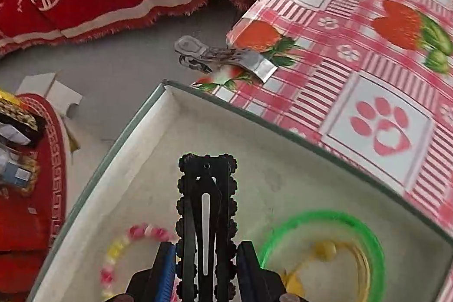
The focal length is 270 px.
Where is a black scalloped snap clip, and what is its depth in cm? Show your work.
Position in the image: (206, 234)
Endpoints: (179, 236), (234, 238)
Size in the image = √((234 - 179)² + (238 - 236)²) = 55 px
True size ≈ 2.6 cm
Distance from the camera = focal length · true size / size in the image = 270 · 2.6 / 55 = 12.8 cm
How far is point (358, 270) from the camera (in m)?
0.124
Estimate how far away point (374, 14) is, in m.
0.171
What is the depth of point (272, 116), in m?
0.178
